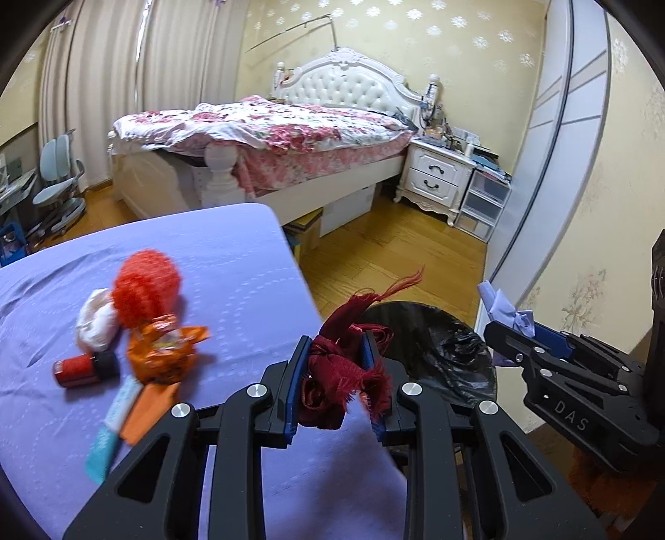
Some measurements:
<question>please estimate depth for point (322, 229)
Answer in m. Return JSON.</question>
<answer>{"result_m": 1.36}</answer>
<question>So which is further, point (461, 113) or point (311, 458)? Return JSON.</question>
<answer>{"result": "point (461, 113)"}</answer>
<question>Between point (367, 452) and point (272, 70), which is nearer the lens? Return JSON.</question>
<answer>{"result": "point (367, 452)"}</answer>
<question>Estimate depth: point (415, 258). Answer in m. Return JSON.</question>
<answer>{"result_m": 1.43}</answer>
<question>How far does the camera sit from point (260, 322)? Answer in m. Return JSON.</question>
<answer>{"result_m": 0.20}</answer>
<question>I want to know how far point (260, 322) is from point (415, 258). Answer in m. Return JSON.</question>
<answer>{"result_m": 1.34}</answer>
